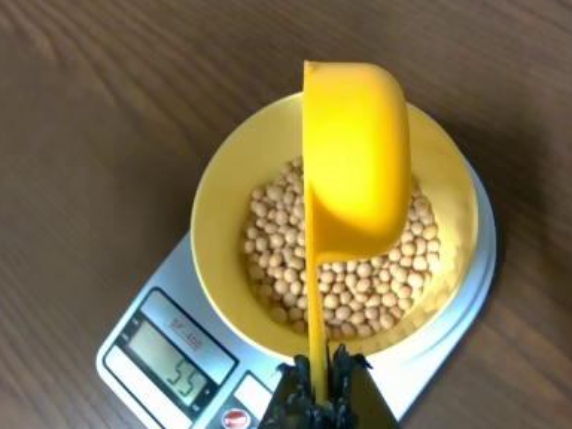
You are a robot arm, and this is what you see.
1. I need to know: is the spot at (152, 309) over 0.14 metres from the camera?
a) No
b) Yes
b
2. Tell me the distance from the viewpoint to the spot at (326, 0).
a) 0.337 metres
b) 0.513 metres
a
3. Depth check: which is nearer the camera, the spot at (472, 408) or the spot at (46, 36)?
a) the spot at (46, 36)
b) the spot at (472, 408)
b
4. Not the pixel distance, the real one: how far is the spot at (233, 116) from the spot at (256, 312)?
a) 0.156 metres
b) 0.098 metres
a
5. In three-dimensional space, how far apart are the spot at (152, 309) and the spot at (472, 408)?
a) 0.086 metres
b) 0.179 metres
b
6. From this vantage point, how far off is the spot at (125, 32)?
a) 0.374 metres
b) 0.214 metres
a
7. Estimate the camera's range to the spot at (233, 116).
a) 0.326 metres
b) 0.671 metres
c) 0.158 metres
a
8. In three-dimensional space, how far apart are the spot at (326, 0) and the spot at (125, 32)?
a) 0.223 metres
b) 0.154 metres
b
